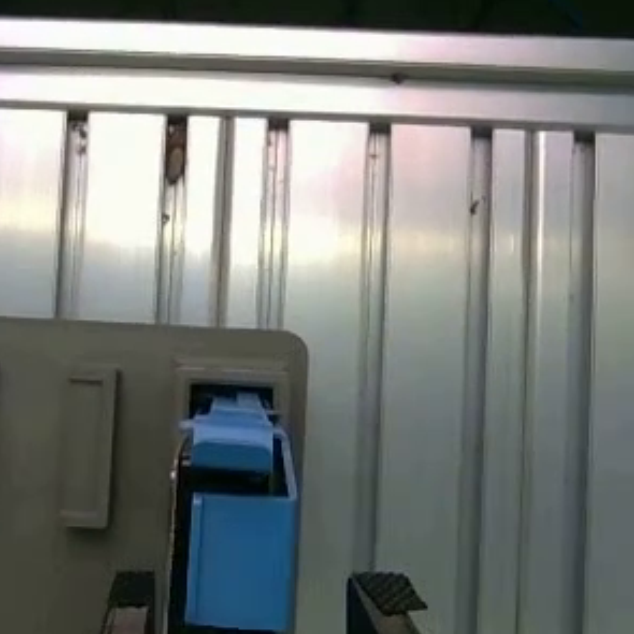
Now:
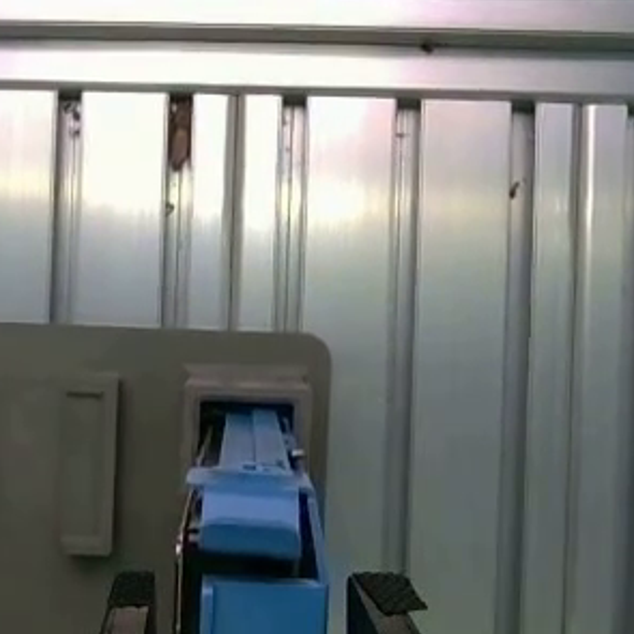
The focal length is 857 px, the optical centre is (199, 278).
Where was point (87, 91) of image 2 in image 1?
[93, 112]
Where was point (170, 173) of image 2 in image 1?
[166, 186]
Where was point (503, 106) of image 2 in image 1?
[464, 131]
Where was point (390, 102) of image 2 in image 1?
[363, 126]
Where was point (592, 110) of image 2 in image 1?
[542, 136]
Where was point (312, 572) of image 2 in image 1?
[283, 491]
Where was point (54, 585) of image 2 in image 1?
[54, 557]
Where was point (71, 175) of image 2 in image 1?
[77, 187]
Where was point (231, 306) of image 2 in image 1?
[218, 307]
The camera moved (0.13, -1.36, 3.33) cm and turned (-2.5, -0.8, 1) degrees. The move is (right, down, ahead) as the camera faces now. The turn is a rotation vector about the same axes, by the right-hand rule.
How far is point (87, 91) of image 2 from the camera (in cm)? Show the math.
In image 1: (93, 112)
Lens distortion: small
With the camera's turn undone = (93, 112) rotated by (2.5, 0.8, -1) degrees = (101, 75)
Shift in y = 75 - 91 = -16 px
Pixels from centre = 75 - 278 = -203 px
Depth = (focal length * move down - pixels from centre * move ahead) / shift = (857 * (-1.36) - (-203) * 3.33) / (-16) = (-1165.52 - (-675.99)) / (-16) = -489.53 / (-16) = 30.6 cm
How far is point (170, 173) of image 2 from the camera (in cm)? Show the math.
In image 1: (166, 186)
Lens distortion: small
With the camera's turn undone = (166, 186) rotated by (2.5, 0.8, -1) degrees = (176, 149)
Shift in y = 149 - 173 = -24 px
Pixels from centre = 149 - 278 = -129 px
Depth = (focal length * move down - pixels from centre * move ahead) / shift = (857 * (-1.36) - (-129) * 3.33) / (-24) = (-1165.52 - (-429.57)) / (-24) = -735.95 / (-24) = 30.7 cm
